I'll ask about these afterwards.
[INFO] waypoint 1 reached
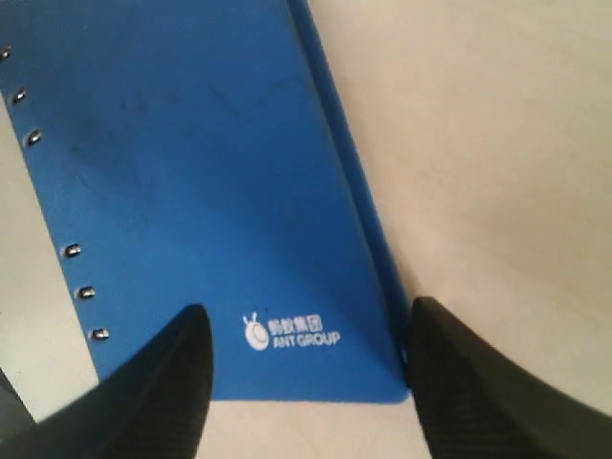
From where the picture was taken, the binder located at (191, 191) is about 150 mm away.
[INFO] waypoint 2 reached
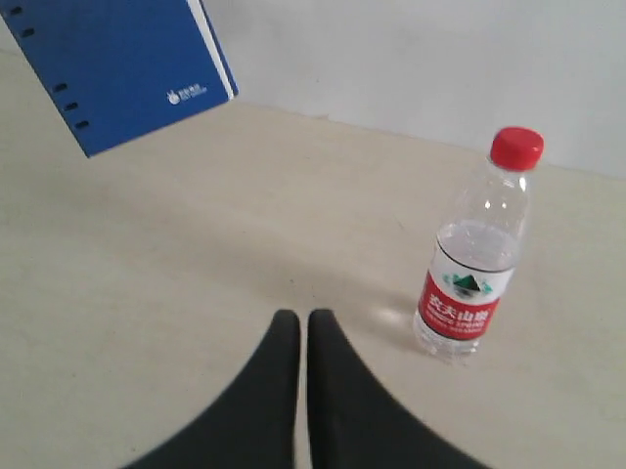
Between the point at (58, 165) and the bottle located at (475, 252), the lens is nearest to the bottle located at (475, 252).
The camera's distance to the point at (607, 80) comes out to 608 mm.
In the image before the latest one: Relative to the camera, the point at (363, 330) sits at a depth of 121 mm.
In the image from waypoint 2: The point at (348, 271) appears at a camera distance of 532 mm.
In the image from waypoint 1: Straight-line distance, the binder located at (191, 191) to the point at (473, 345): 95 mm.
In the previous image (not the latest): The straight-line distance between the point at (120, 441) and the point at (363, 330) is 68 mm.
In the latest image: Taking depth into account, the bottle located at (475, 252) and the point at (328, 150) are 397 mm apart.
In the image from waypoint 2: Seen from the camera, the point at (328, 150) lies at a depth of 725 mm.
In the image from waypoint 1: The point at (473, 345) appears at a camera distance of 94 mm.
